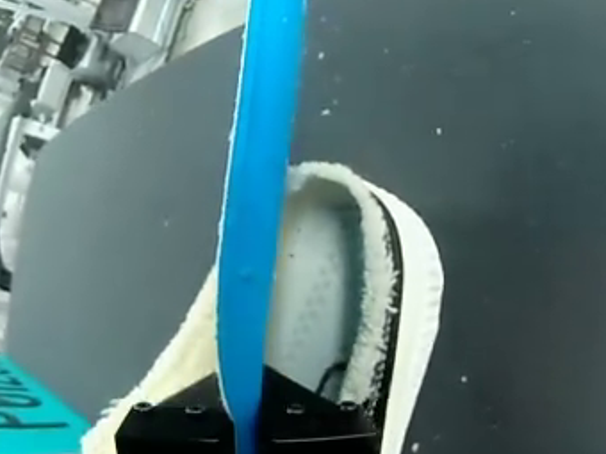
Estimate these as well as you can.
The distance separating point (x=480, y=396) and the blue-edged insole @ (x=266, y=70) is roughly 14 cm.
The distance separating point (x=236, y=182) and point (x=152, y=340) is roughly 21 cm.
The distance separating point (x=141, y=134) and point (x=448, y=335) is roughly 30 cm.
The distance separating point (x=111, y=41) and point (x=127, y=259) is roughly 184 cm.
Looking through the camera, point (x=141, y=134) is about 31 cm away.
In terms of distance to the camera, between the blue-edged insole @ (x=266, y=70) and point (x=448, y=335) the larger belongs to point (x=448, y=335).
Relative to the camera, point (x=236, y=182) sits at a depth of 7 cm.
The distance from the camera to point (x=127, y=259) is 28 cm.
